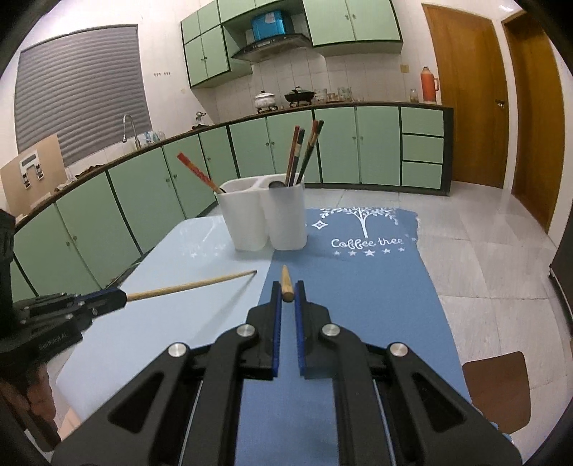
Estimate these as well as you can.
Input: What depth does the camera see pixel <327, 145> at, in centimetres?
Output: Its depth is about 178.5 centimetres.
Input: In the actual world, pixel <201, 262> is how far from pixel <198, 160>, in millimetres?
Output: They're about 1677 millimetres apart.
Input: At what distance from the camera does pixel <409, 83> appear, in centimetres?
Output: It's 154.5 centimetres away.
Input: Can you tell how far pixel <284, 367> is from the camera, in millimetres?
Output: Maybe 207 millimetres.
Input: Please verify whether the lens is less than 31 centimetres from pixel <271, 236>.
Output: nope
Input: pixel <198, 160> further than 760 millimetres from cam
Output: yep
